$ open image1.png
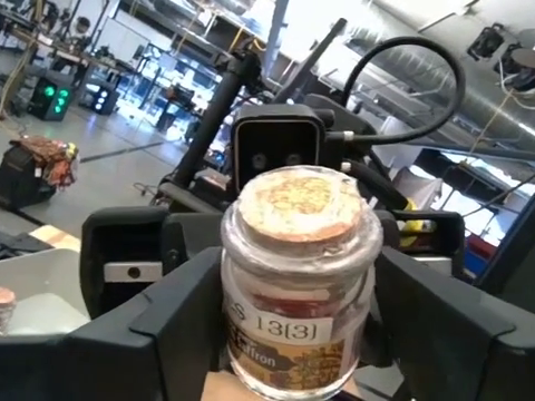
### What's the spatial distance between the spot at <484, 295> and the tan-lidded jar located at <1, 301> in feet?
About 1.6 ft.

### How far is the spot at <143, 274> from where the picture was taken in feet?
Roughly 0.6 ft from the viewpoint.

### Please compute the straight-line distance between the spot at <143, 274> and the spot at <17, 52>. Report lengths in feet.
Roughly 15.7 ft in a straight line.

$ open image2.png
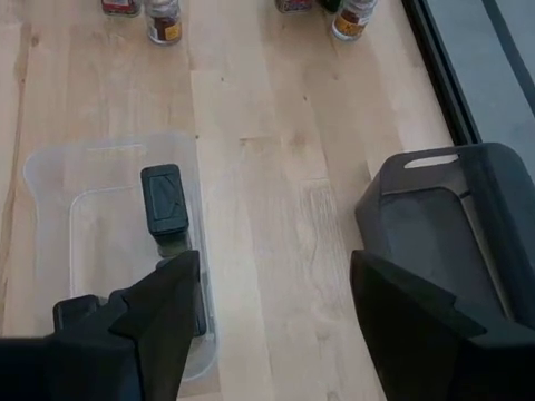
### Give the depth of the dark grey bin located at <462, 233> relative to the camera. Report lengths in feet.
I'd estimate 1.3 ft.

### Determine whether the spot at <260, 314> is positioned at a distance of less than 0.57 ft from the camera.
No

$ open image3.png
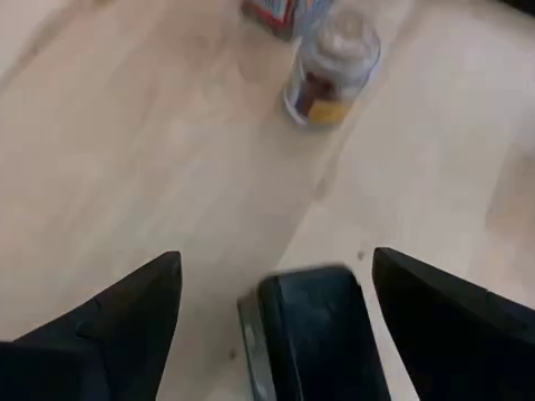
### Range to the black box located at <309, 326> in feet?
The black box located at <309, 326> sits about 0.3 ft away.

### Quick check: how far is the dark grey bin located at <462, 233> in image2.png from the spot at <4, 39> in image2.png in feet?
About 1.9 ft.

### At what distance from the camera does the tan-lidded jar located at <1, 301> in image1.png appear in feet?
Estimated at 1.3 ft.

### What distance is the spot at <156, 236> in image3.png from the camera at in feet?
Looks like 0.6 ft.

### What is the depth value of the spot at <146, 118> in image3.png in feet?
The camera is 0.7 ft from the spot at <146, 118> in image3.png.

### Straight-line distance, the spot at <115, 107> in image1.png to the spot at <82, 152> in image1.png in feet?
My estimate is 4.4 ft.

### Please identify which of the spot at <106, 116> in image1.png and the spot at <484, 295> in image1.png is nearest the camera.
Going with the spot at <484, 295> in image1.png.

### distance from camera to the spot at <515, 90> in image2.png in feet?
It's about 5.5 ft away.

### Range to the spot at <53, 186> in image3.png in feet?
0.6 ft or so.

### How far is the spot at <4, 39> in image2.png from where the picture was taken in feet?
Looks like 1.3 ft.

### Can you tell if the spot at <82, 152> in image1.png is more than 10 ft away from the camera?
Yes

